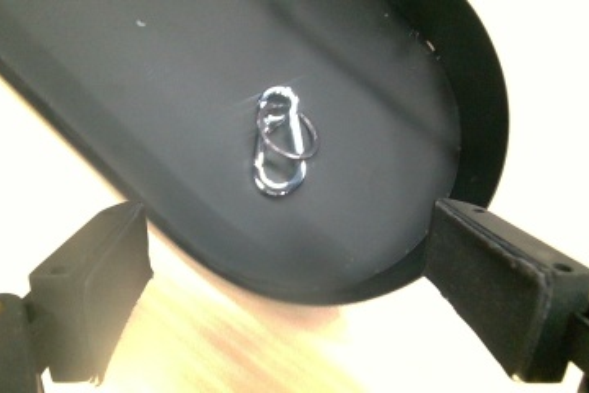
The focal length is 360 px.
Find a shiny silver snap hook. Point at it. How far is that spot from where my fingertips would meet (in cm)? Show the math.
Where the fingertips would meet: at (282, 217), depth ~ 11.2 cm
Shiny silver snap hook: at (277, 117), depth ~ 16.4 cm
Ahead = object depth - fingertip depth = 16.4 - 11.2 = 5.2 cm
Right of the fingertips ~ 0.2 cm
Down from the fingertips ~ -4.3 cm
Distance = sqrt(ahead**2 + right**2 + down**2) = sqrt(5.2**2 + 0.2**2 + (-4.3)**2) = 6.8 cm
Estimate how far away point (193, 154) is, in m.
0.16
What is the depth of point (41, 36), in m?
0.16
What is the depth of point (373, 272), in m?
0.16
